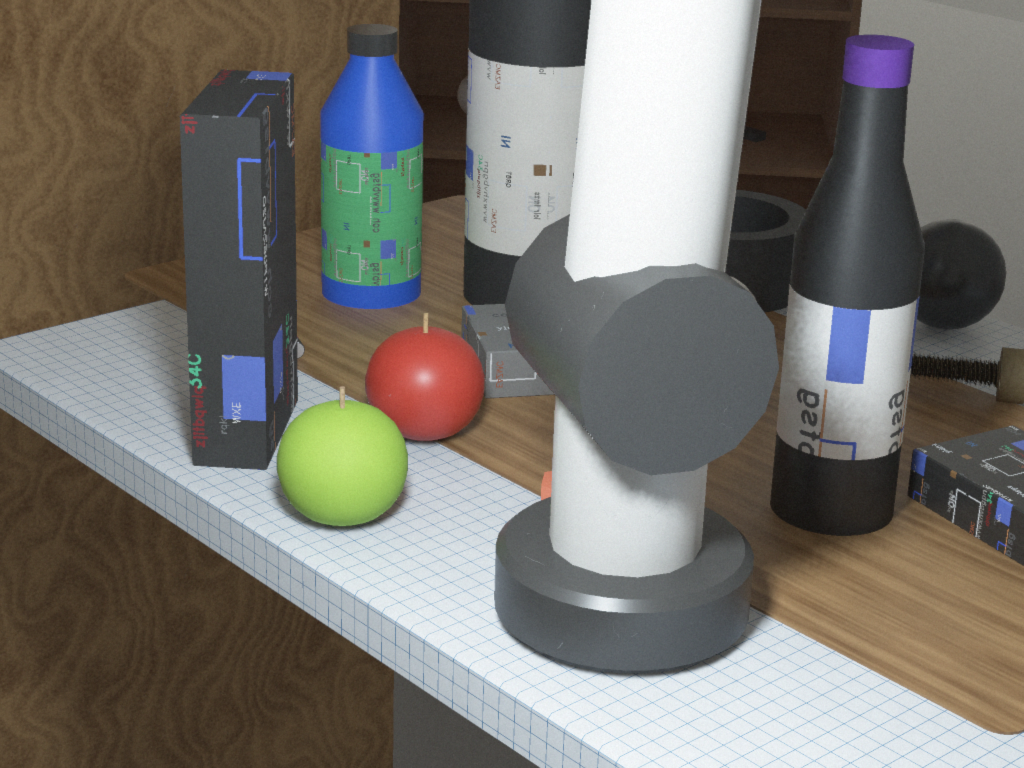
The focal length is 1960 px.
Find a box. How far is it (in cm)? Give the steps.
Position in the image: (240, 266)
Edge pixels: (236, 70), (241, 468)
Apparent size = √((241 − 236)² + (468 − 70)²) = 398 px
Real size ≈ 20.0 cm
Distance from the camera = focal length × real size / apparent size = 1960 × 20.0 / 398 = 98.5 cm
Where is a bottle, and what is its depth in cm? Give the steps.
Position in the image: (371, 178)
Edge pixels: (371, 24), (371, 308)
Apparent size = 308 − 24 = 284 px
Real size ≈ 17.0 cm
Distance from the camera = focal length × real size / apparent size = 1960 × 17.0 / 284 = 117.3 cm
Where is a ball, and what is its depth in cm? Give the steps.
Position in the image: (959, 274)
Edge pixels: (960, 327), (965, 221)
Apparent size = √((965 − 960)² + (327 − 221)²) = 106 px
Real size ≈ 6.3 cm
Distance from the camera = focal length × real size / apparent size = 1960 × 6.3 / 106 = 116.5 cm
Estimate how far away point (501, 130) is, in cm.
114.8
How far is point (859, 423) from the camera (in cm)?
91.2
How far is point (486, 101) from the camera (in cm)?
114.9
